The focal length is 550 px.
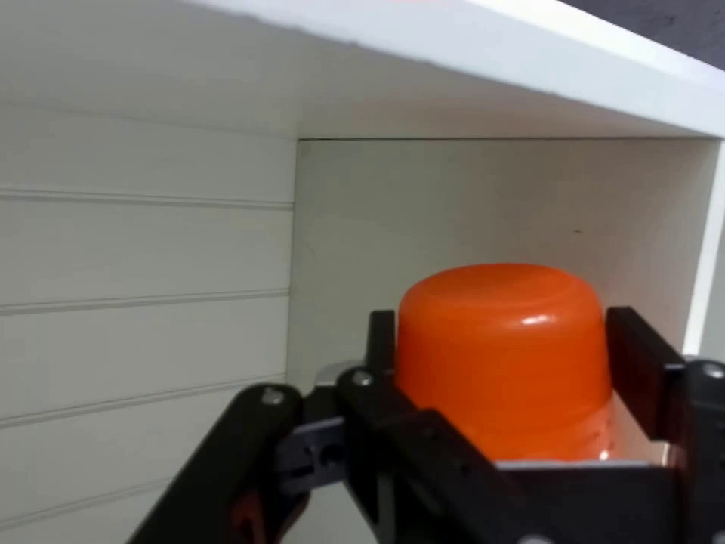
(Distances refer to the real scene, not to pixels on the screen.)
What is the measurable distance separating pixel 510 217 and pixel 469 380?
0.117m

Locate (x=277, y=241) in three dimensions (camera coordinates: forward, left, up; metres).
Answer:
(0.409, 0.061, 0.022)

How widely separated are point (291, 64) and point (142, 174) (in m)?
0.265

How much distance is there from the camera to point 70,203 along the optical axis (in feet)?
1.085

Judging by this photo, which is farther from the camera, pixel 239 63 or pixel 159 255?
pixel 159 255

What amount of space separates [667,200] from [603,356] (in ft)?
0.219

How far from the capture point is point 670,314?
17.9 cm

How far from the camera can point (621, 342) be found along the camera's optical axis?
0.149 metres

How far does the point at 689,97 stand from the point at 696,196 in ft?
0.128

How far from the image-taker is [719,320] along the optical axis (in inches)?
15.69

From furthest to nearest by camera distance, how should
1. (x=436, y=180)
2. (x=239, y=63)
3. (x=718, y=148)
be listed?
(x=436, y=180) → (x=718, y=148) → (x=239, y=63)

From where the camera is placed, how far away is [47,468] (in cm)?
35.7

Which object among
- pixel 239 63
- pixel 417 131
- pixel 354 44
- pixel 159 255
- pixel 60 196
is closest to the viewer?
pixel 354 44

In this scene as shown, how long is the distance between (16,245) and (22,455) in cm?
12.8

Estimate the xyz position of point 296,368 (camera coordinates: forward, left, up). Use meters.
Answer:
(0.420, 0.049, -0.072)

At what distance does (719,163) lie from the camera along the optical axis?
0.167 meters

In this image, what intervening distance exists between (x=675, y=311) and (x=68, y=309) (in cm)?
32.3

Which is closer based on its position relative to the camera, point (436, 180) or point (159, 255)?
point (436, 180)

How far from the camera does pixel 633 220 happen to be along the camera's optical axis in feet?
0.624

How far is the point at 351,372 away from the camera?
0.126 metres

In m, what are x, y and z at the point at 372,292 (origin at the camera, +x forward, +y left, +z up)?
(0.333, -0.006, -0.012)

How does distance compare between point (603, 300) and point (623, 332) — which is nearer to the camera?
point (623, 332)

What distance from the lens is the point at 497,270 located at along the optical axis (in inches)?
6.87
